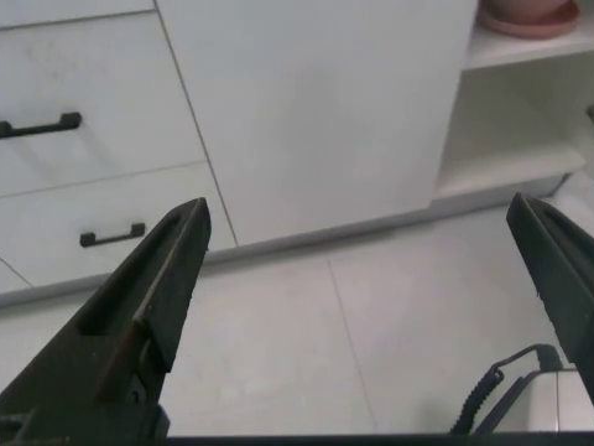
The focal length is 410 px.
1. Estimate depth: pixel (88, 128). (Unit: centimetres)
roughly 56.7 cm
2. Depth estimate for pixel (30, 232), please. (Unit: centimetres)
roughly 68.9 cm
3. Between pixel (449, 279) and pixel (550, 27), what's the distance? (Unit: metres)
roughly 0.492 m
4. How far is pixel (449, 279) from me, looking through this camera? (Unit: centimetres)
roughly 84.5 cm
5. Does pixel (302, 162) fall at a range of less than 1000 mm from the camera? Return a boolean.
true
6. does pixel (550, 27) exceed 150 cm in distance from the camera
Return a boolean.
false
